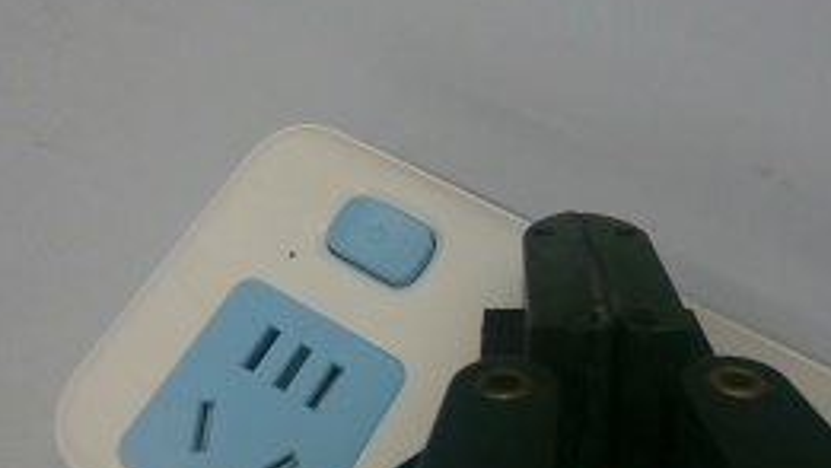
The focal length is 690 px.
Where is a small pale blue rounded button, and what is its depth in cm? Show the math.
Location: (380, 240)
Edges: (366, 269), (397, 207)
Size in the image = √((397 - 366)² + (269 - 207)²) = 69 px
Physical size ≈ 1.2 cm
Depth = focal length · physical size / size in the image = 690 · 1.2 / 69 = 12.0 cm
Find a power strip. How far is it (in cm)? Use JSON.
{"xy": [272, 364], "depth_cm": 11.0}
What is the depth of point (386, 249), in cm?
11.5
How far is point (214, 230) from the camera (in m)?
0.120
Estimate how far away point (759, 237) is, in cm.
14.7
